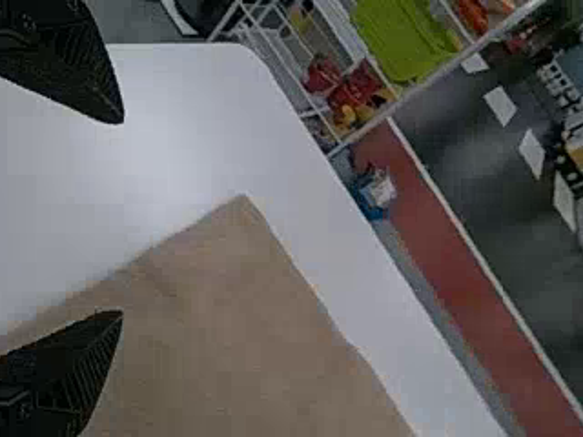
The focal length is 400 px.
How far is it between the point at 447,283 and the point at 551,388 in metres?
1.261

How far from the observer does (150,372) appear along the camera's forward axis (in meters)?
0.289

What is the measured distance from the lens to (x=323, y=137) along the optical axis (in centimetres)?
166.2

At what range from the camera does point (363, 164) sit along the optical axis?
2461 millimetres

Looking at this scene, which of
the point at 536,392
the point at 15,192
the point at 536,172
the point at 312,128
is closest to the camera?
the point at 15,192

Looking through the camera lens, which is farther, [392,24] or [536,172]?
[536,172]

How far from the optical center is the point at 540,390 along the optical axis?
8.988ft

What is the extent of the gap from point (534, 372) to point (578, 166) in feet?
20.876

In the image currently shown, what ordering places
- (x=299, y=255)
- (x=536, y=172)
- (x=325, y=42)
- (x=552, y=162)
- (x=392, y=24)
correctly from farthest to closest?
(x=552, y=162) > (x=536, y=172) > (x=325, y=42) > (x=392, y=24) > (x=299, y=255)

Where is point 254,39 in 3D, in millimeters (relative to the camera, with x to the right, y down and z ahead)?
(-187, -892, 1943)

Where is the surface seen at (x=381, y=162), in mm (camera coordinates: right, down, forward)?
(592, -367, 2627)

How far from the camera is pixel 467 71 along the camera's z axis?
5.929m

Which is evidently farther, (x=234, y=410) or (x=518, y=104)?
(x=518, y=104)

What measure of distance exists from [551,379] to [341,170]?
2.297m

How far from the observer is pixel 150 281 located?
320 mm

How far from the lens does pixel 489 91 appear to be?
6373 mm

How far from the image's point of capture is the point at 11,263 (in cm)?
26.0

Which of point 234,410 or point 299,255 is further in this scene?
point 299,255

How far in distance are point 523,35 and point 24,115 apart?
13.426m

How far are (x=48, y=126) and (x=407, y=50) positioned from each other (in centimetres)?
124.5

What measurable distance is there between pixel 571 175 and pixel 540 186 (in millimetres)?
2740

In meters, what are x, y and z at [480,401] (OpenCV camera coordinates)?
(0.269, 0.262, 0.571)

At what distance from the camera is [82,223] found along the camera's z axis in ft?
1.001
